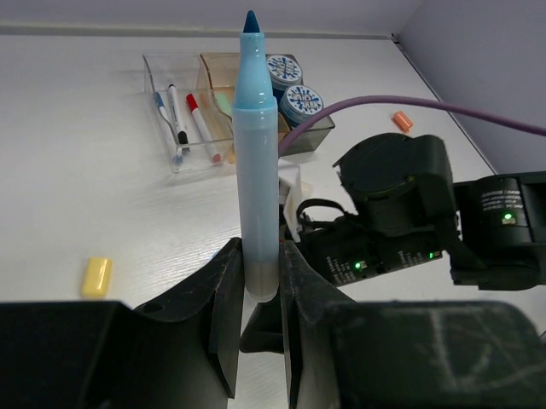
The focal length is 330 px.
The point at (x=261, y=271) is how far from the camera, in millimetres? Depth: 133 millimetres.
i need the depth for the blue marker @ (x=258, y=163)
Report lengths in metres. It's about 0.112 metres away.
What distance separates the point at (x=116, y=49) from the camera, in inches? The point at (x=116, y=49) sits about 20.5 inches away.
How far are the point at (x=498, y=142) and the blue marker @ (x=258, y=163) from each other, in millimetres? About 835 millimetres.
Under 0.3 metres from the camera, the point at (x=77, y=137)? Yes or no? no
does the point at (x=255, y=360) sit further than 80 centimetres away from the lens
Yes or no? no
